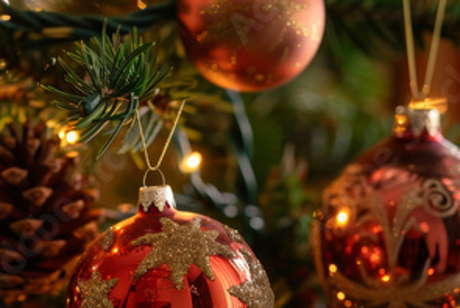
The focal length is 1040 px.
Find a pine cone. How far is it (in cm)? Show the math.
Location: (27, 213)
Opposite edges: (22, 300), (30, 124)
Size in the image = sqrt((30 - 22)^2 + (300 - 124)^2) = 176 px
Actual size ≈ 7.9 cm
Distance from the camera = focal length * actual size / size in the image = 1040 * 7.9 / 176 = 46.7 cm
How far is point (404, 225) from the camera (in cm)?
42.3
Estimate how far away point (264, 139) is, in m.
0.626
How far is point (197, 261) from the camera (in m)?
0.373
